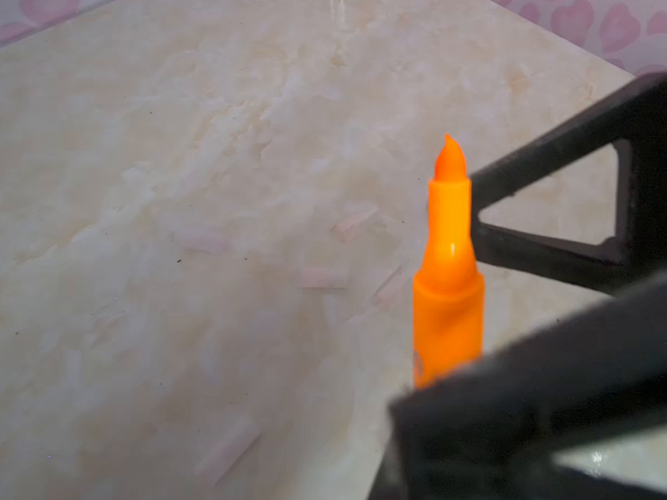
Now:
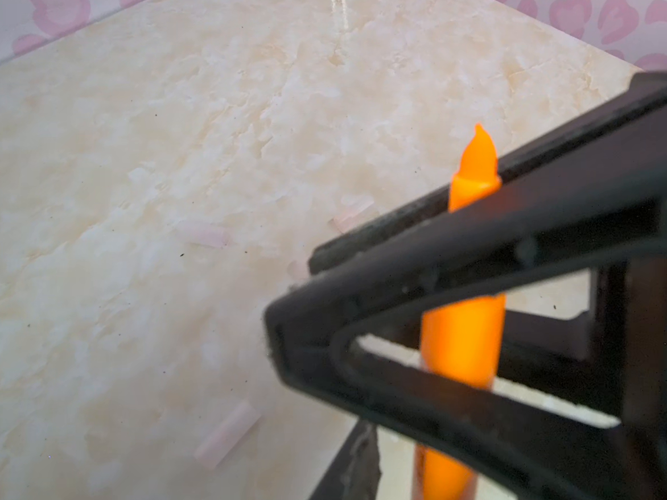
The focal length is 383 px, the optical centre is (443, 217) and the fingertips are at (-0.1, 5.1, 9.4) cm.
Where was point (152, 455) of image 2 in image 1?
[149, 472]
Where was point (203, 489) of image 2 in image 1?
out of view
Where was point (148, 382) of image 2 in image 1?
[145, 395]
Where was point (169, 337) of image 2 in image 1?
[166, 347]
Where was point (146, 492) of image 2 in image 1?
out of view
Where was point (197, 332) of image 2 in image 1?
[195, 342]
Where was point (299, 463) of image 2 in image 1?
[300, 481]
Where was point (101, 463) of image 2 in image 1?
[95, 481]
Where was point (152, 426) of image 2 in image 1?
[148, 442]
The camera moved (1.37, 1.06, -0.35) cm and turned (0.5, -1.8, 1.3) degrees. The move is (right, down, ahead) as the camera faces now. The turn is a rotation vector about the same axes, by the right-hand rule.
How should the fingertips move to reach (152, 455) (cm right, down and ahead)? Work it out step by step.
Match in image 1: (149, 472)
Lens distortion: small
With the camera's turn undone = (149, 472) rotated by (-0.5, 1.8, -1.3) degrees = (172, 477)
Disparity in y = 477 − 455 = 22 px
Pixels from centre = 477 − 217 = 260 px
Depth = (focal length × move down − pixels from centre × move ahead) / disparity = (383 × 1.06 − 260 × (-0.35)) / 22 = (405.98 − (-91)) / 22 = 496.98 / 22 = 22.6 cm
Right of the camera ≈ -17.2 cm
Down from the camera ≈ 13.2 cm
Offset = (right, down, depth) − fingertips = (-17.2, 13.2, 22.6) − (-0.1, 5.1, 9.4) = (-17.1, 8.1, 13.2) cm
Between the fingers? no
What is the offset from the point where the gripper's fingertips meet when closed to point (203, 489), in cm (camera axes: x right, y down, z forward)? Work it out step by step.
Match in image 1: out of view, so can't triangulate
Estimated depth ≈ 22.5 cm
Right of the camera ≈ -14.1 cm
Down from the camera ≈ 15.0 cm
Offset = (right, down, depth) − fingertips = (-14.1, 15.0, 22.5) − (-0.1, 5.1, 9.4) = (-14.0, 9.9, 13.1) cm
Between the fingers? no
